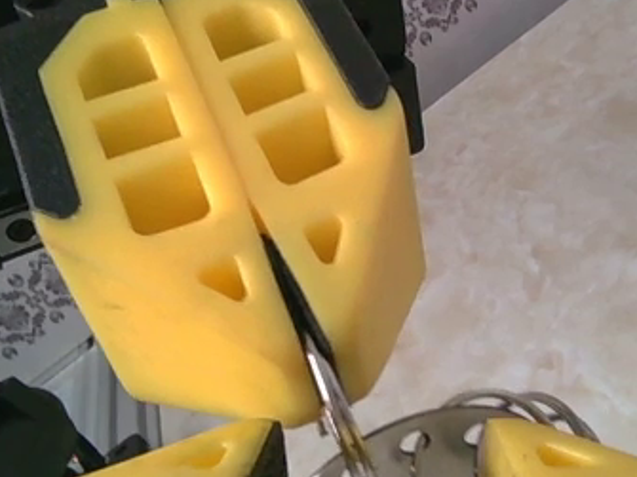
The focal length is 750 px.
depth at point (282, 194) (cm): 9.8
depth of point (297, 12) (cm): 11.3
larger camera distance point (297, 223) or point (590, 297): point (590, 297)
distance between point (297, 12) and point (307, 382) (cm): 5.6
